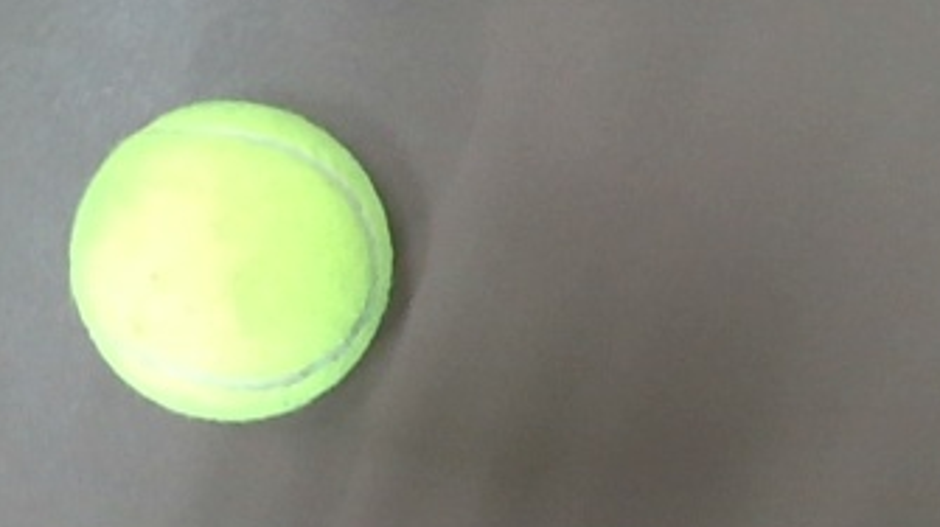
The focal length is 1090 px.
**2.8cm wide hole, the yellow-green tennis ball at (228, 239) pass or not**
No.

